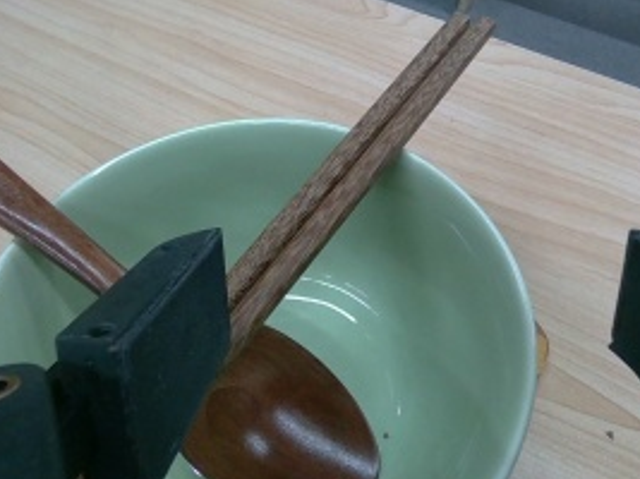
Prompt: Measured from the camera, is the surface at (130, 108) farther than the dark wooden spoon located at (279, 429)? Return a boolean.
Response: true

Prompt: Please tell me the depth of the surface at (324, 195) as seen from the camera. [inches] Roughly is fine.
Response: around 5 in

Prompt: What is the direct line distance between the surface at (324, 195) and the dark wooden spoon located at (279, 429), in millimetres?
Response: around 61 mm

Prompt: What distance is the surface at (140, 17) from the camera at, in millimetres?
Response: around 308 mm

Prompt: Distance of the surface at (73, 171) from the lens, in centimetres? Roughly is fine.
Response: around 24 cm

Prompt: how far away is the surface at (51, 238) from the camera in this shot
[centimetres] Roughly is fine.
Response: around 13 cm

